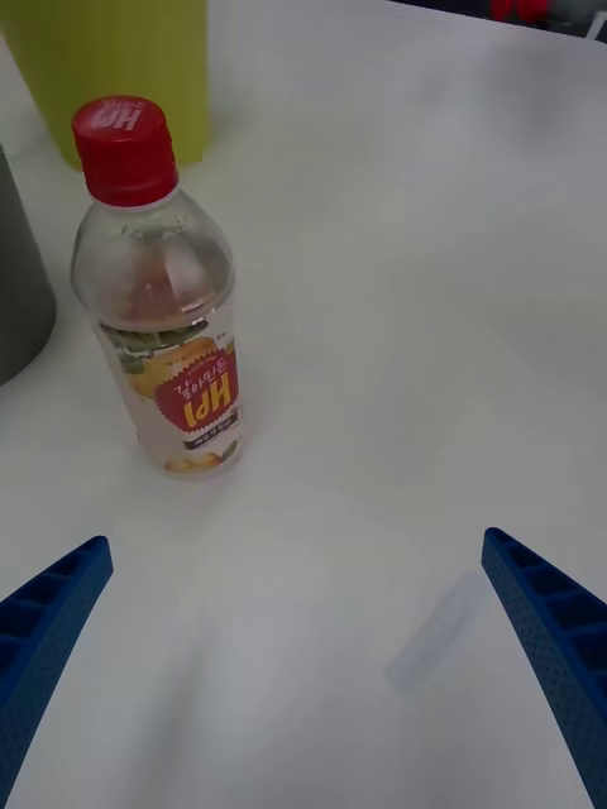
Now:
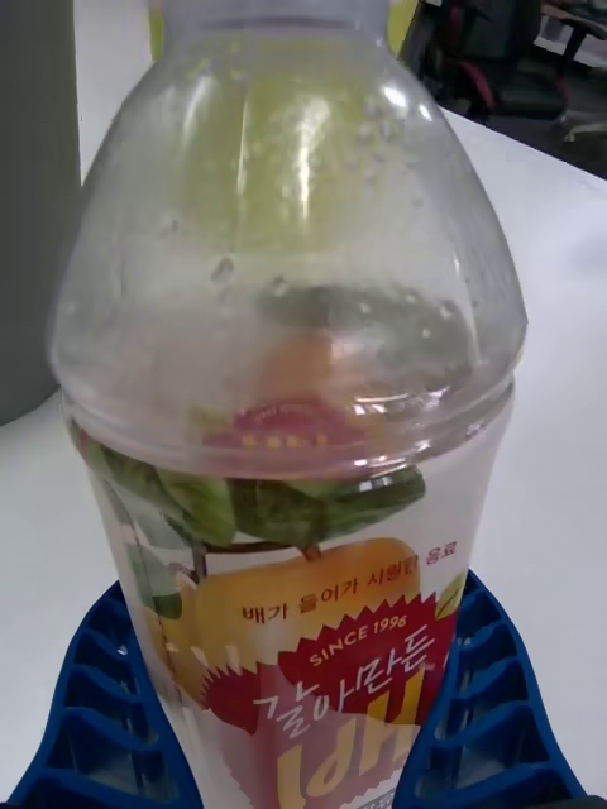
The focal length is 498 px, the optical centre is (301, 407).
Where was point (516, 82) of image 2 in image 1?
out of view
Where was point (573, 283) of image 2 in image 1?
[415, 122]
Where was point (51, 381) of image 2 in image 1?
[42, 322]
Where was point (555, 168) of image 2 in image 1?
[386, 11]
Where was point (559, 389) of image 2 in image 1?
[414, 214]
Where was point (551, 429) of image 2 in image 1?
[412, 245]
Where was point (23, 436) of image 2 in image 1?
[40, 366]
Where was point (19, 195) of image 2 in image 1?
out of view
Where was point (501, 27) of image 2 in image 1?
out of view
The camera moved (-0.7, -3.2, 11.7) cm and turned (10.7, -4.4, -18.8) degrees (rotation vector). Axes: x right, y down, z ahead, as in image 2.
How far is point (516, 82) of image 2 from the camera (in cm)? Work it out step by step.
Same point in image 1: out of view, so can't triangulate
Depth by eye: about 224.3 cm
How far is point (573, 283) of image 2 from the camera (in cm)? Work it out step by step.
Same point in image 1: (415, 122)
Lens distortion: small
With the camera's turn undone = (415, 122) rotated by (-10.7, 4.4, 18.8) degrees = (513, 281)
Shift in x = 513 - 573 = -60 px
Pixels from centre = 513 - 301 = 212 px
Depth = (focal length * move right - pixels from centre * move ahead) / shift = (498 * (-0.7) - 212 * 11.7) / (-60) = (-348.6 - 2480.4) / (-60) = -2829 / (-60) = 47.1 cm
